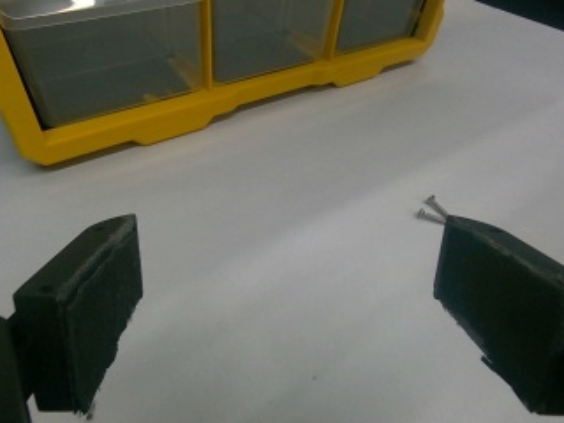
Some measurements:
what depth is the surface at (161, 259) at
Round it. 9 inches.
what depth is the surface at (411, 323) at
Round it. 8 inches.
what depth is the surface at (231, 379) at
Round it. 7 inches.
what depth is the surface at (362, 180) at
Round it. 11 inches.
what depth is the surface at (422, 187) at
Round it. 11 inches.
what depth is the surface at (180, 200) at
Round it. 10 inches.
